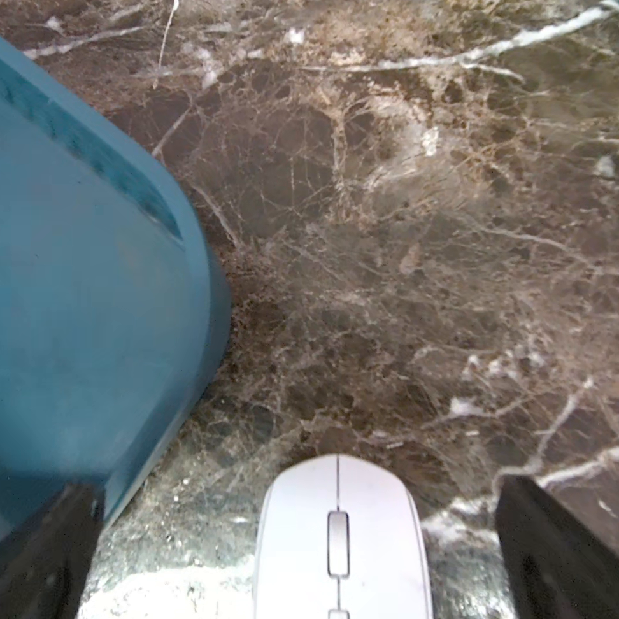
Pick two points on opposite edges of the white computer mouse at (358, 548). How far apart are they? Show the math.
Real size ≈ 5.5 cm
Endpoints: (256, 548), (424, 548)
Size in the image = 424 − 256 = 168 px
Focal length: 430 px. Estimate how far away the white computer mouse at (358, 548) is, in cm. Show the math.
Distance = focal length × real size ÷ size in the image = 430 × 5.5 ÷ 168 = 14.1 cm
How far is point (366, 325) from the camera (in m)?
0.17
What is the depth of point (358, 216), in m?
0.18
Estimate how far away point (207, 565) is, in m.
0.17
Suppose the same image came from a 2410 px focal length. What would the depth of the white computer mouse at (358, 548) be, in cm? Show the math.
Distance = focal length × real size ÷ size in the image = 2410 × 5.5 ÷ 168 = 78.9 cm
